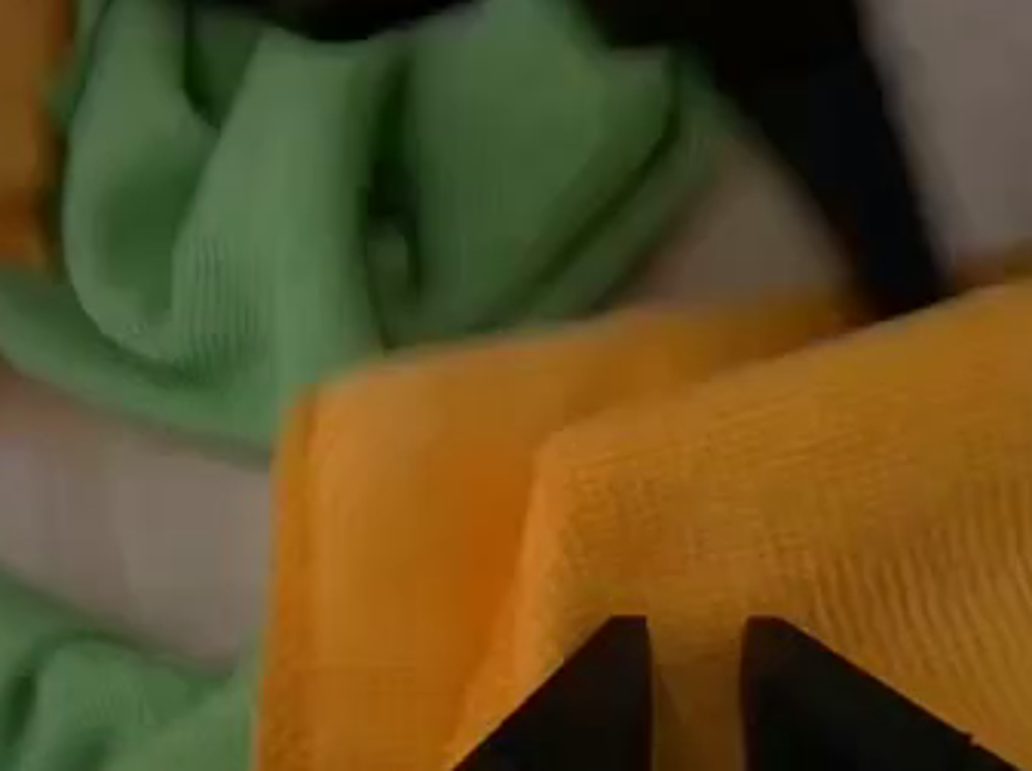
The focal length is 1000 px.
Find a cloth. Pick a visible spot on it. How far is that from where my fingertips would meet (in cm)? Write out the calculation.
Where the fingertips would meet: at (712, 673), depth ~ 11.0 cm
Cloth: at (338, 203), depth ~ 17.3 cm
Forward = object depth - fingertip depth = 17.3 - 11.0 = 6.3 cm
Right of the fingertips ~ -6.0 cm
Down from the fingertips ~ -7.1 cm
Distance = sqrt(forward**2 + right**2 + down**2) = sqrt(6.3**2 + (-6.0)**2 + (-7.1)**2) = 11.2 cm
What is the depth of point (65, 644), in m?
0.17
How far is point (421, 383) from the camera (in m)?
0.12
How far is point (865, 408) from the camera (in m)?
0.10
